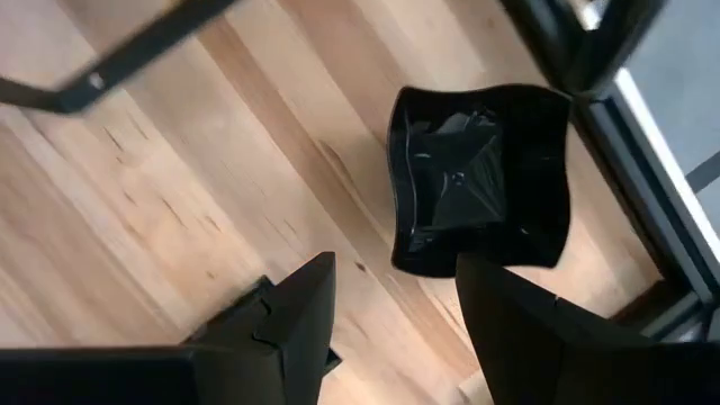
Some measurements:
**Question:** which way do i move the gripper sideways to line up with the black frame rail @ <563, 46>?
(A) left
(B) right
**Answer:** B

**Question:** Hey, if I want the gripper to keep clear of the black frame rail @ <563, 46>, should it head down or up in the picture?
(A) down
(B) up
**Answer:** A

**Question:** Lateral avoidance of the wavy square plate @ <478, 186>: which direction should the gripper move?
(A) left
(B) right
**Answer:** A

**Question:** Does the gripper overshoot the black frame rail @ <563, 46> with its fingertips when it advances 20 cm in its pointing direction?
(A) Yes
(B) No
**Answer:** A

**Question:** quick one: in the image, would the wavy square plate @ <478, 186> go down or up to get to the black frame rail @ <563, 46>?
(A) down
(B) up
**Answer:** B

